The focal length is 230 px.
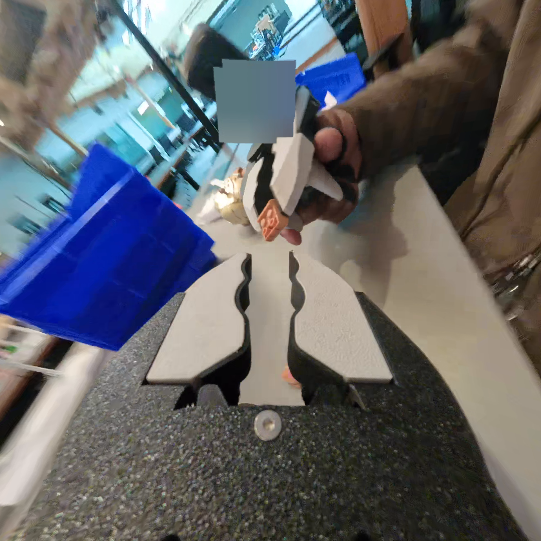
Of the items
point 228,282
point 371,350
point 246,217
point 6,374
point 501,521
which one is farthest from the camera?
point 6,374

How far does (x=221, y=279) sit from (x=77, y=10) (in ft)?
22.486

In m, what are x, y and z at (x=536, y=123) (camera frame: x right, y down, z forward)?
(0.169, -0.093, 0.144)

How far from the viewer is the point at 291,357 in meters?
0.075

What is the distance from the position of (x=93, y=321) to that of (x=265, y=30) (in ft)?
22.852

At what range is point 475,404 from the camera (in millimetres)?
129

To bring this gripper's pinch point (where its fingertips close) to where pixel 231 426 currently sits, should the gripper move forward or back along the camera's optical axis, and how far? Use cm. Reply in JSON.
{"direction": "back", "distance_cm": 9.4}

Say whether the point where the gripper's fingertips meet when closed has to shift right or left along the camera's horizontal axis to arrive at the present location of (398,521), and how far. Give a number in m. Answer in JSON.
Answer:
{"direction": "right", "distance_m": 0.022}

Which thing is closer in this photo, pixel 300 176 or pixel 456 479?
pixel 456 479

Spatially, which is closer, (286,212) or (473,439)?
(473,439)

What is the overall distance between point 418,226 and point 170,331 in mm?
231

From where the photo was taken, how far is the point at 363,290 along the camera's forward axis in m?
0.209

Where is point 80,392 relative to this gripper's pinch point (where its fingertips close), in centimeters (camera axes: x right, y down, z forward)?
(-32.9, 22.2, 24.9)

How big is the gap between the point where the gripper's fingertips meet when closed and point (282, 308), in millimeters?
121

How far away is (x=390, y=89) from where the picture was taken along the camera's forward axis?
222 mm

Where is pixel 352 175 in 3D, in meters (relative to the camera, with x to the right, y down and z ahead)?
(0.075, -0.086, 0.205)

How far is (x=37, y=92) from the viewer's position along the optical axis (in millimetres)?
4969

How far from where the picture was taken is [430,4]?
100.7cm

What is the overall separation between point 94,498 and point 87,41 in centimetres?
711.6

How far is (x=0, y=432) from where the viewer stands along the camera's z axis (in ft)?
3.841

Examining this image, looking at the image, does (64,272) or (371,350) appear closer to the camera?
(371,350)

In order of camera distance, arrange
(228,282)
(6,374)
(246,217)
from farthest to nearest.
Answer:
(6,374), (246,217), (228,282)

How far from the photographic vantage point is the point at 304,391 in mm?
183

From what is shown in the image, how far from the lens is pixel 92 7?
397.1 cm

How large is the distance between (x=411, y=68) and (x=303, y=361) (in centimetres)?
31.3

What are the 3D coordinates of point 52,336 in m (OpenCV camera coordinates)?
(-1.245, 0.377, 1.295)

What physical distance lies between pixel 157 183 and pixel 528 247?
102.07 inches
